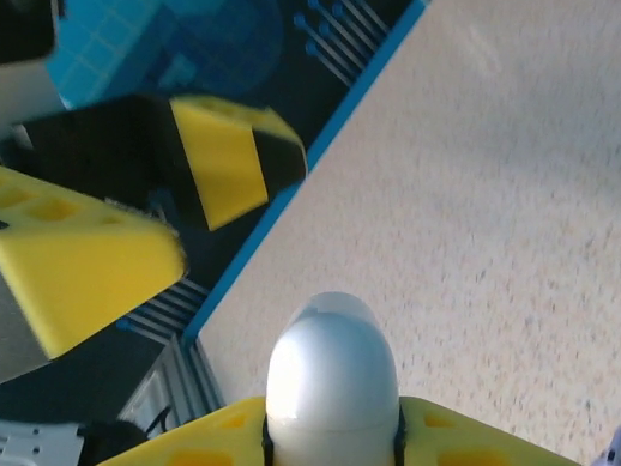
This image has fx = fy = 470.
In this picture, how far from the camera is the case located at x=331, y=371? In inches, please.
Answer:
2.7 inches
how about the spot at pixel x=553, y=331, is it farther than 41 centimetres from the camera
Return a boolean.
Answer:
false
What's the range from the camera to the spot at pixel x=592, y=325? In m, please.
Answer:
0.304 metres
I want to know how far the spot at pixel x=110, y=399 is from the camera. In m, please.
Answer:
0.803 metres
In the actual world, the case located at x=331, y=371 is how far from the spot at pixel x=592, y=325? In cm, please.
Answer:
30.3 centimetres
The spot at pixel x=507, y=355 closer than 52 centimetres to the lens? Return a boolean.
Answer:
true
